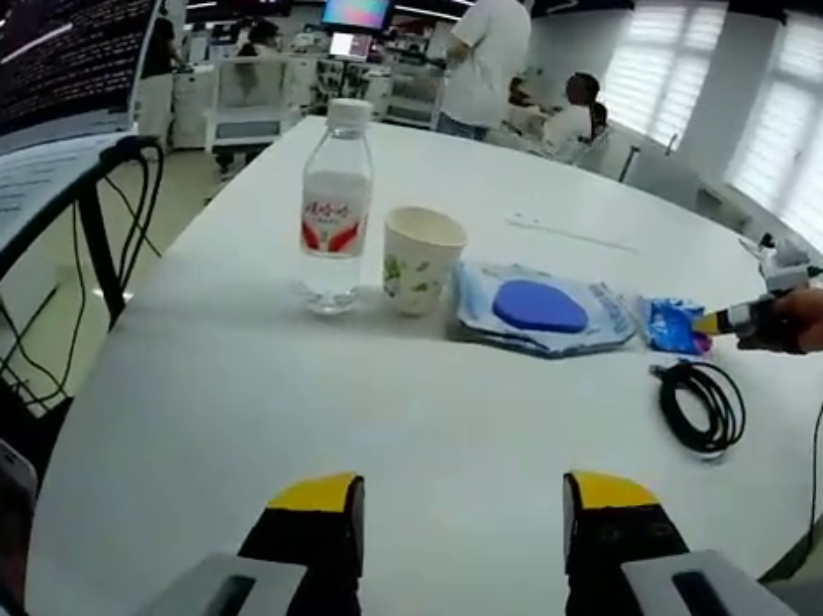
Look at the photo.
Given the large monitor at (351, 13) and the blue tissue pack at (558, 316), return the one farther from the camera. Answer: The large monitor.
